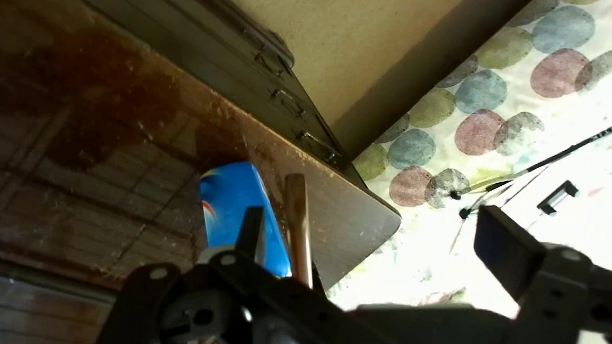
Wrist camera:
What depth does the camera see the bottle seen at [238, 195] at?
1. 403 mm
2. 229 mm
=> 1
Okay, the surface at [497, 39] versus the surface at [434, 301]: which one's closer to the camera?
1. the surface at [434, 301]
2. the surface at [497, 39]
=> 2
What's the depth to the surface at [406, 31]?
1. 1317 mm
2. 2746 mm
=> 1
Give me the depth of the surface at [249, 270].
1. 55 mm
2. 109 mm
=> 2
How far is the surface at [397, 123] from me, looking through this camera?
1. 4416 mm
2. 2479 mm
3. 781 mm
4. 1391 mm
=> 4
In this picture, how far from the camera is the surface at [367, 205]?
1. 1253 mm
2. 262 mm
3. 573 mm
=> 3
